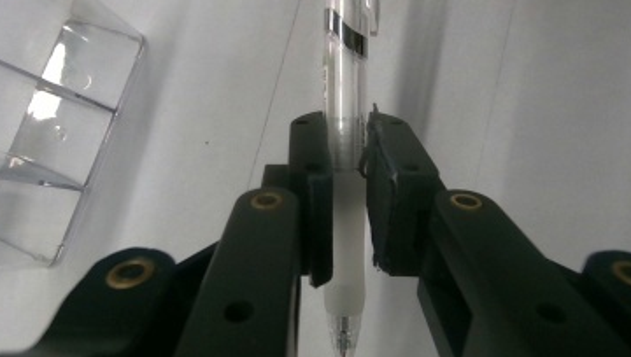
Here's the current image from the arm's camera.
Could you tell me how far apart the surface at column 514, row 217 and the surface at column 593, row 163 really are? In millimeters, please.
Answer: 35
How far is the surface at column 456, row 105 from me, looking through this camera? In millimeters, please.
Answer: 154
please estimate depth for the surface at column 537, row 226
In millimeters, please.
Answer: 140
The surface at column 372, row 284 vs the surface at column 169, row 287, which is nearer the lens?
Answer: surface at column 169, row 287
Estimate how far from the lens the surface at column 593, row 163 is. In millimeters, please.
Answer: 139
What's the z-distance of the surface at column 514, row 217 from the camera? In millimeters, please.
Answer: 142
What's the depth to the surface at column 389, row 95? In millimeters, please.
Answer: 161
